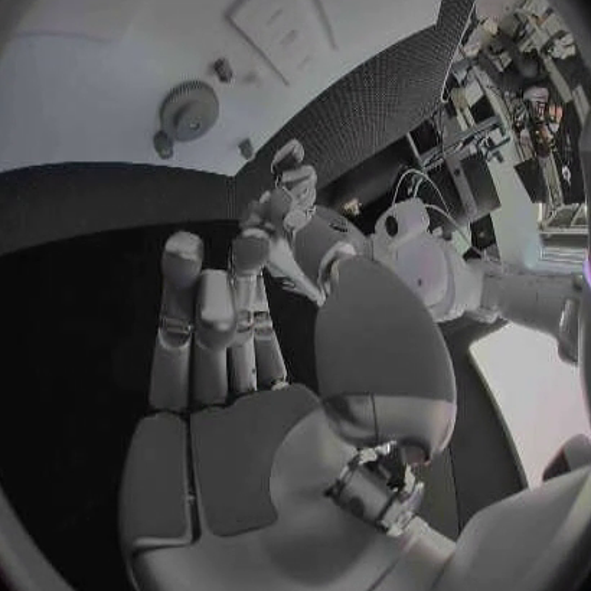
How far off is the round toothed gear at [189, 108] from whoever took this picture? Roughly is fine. Estimated at 5 inches.
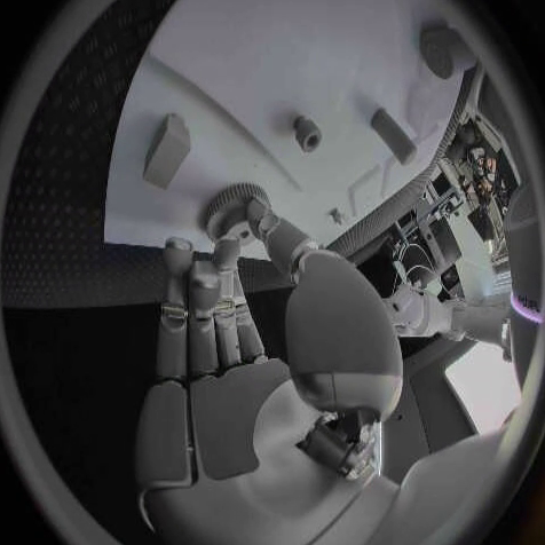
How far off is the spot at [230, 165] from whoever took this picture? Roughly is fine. Estimated at 4 inches.
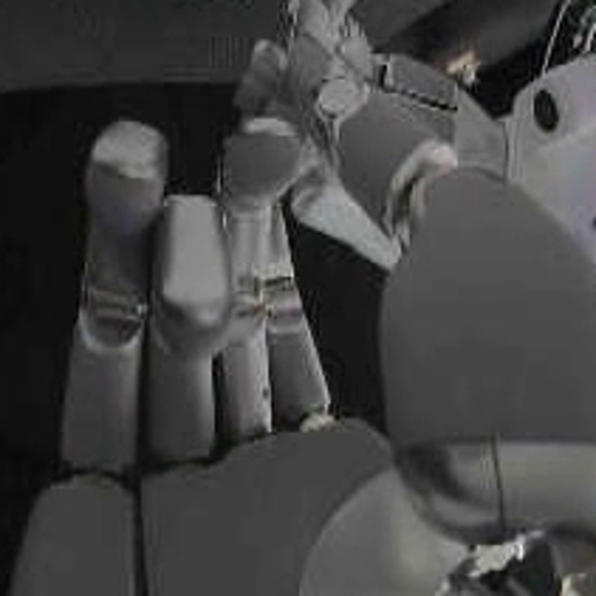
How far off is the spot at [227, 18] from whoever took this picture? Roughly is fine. Estimated at 13 inches.
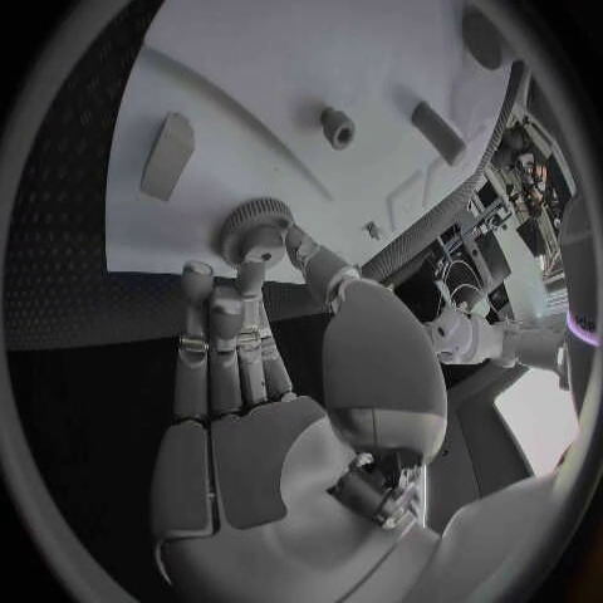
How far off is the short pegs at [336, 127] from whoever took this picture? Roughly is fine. Estimated at 2 inches.
